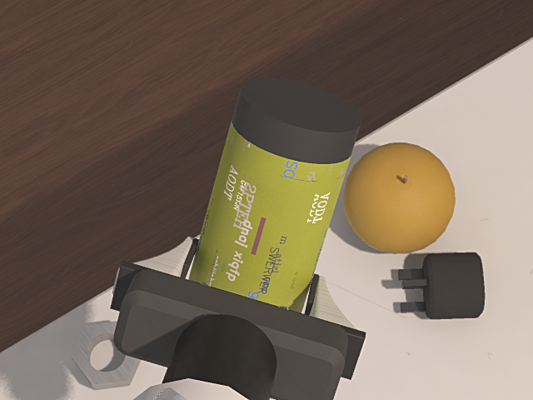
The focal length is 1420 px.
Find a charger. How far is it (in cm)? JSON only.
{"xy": [446, 286], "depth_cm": 89.1}
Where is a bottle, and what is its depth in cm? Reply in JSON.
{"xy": [276, 191], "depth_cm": 60.3}
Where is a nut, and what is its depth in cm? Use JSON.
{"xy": [84, 355], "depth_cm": 89.3}
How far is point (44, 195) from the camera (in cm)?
161.6
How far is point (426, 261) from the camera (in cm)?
90.3
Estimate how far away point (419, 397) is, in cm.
90.8
